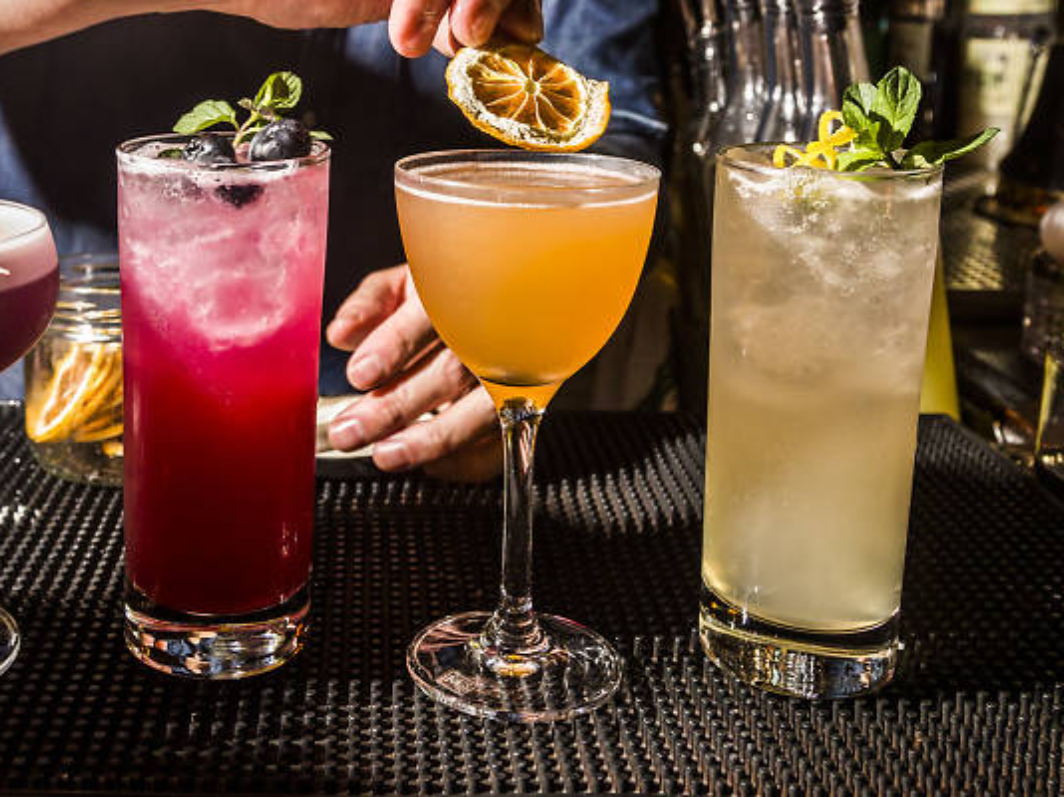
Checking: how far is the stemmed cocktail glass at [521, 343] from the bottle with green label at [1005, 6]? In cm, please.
approximately 83.9cm

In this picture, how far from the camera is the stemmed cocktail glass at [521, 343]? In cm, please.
approximately 61.5cm

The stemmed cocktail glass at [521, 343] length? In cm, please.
approximately 17.1cm

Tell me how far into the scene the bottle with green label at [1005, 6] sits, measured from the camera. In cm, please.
approximately 133.7cm

